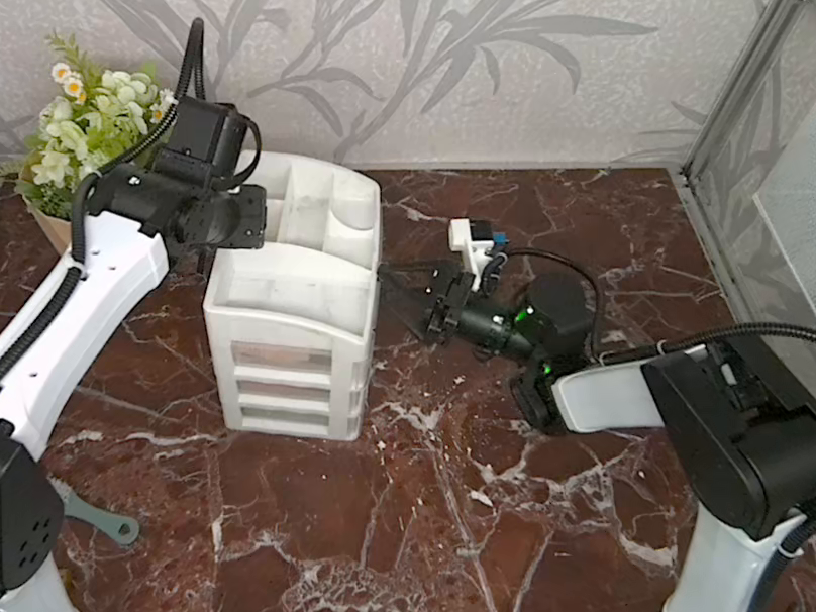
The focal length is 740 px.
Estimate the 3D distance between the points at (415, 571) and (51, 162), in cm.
61.9
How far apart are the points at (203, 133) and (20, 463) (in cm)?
30.0
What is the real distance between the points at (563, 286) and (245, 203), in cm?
33.0
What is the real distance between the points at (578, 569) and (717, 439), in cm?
39.8
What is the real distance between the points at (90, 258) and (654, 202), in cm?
97.5
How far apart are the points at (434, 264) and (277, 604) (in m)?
0.409
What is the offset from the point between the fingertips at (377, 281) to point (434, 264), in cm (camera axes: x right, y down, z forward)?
5.7, -2.2, -5.8
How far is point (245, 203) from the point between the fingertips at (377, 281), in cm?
19.9
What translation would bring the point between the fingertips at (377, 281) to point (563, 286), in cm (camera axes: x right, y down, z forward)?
17.8, -0.2, -10.7
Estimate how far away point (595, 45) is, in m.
1.104
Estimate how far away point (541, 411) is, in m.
0.758
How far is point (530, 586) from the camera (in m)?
0.824
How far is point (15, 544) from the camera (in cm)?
46.4
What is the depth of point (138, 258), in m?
0.542
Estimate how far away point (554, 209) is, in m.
1.175
